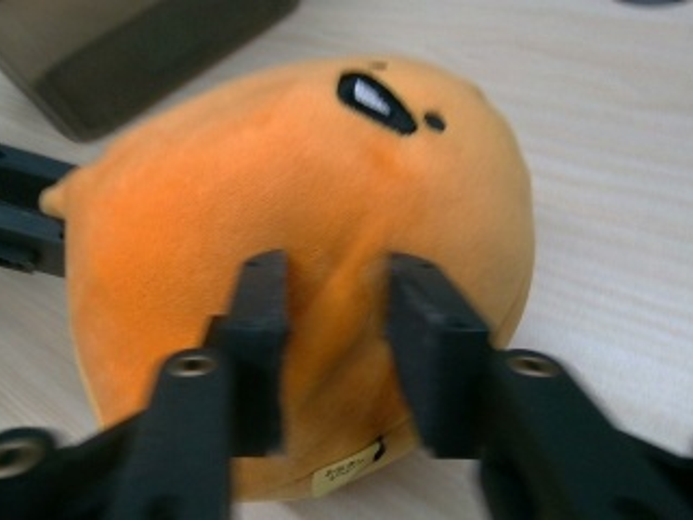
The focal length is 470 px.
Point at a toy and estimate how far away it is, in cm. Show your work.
Position in the image: (338, 161)
Endpoints: (79, 353), (528, 203)
Size in pixels = sqrt((528 - 79)^2 + (353 - 203)^2) = 473 px
Physical size: about 11.7 cm
Distance from the camera = focal length * physical size / size in pixels = 470 * 11.7 / 473 = 11.6 cm
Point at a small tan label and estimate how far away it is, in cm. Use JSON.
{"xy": [343, 471], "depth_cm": 10.8}
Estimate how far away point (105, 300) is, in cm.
10.3
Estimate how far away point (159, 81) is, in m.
0.303
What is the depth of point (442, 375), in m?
0.074
